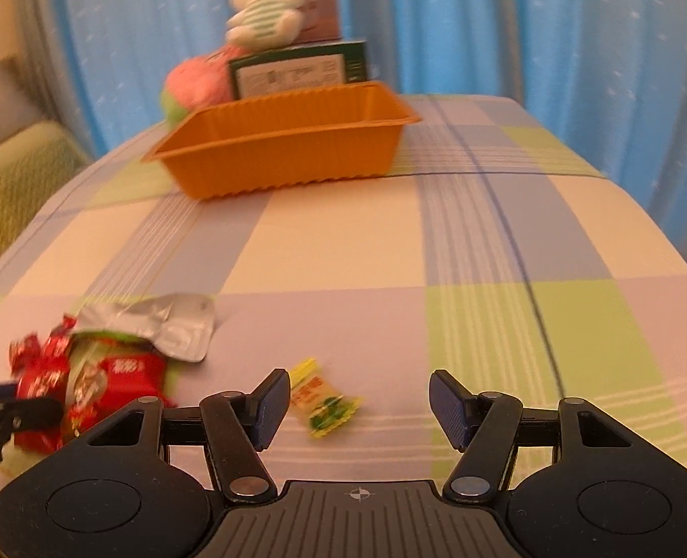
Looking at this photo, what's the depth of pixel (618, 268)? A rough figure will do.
24 cm
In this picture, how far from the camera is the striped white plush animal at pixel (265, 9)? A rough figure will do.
45 cm
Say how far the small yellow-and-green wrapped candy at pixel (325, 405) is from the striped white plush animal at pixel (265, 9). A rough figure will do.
55 cm
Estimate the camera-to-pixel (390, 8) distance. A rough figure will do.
61 cm
